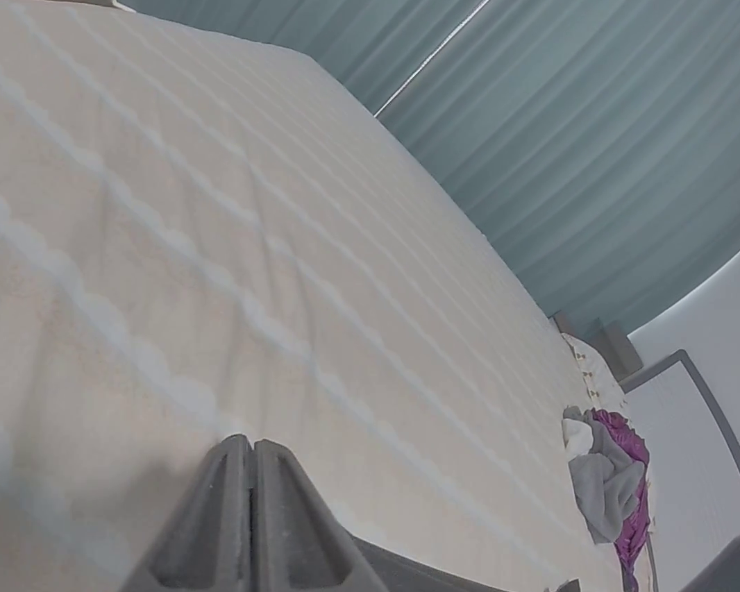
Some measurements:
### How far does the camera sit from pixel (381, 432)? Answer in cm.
25.6cm

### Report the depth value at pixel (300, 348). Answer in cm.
23.4cm

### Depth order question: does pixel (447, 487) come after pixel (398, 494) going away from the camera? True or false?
True

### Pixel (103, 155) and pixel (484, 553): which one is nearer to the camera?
Pixel (103, 155)

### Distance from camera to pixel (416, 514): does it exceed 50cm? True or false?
False

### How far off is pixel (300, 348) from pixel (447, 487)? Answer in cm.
17.4cm

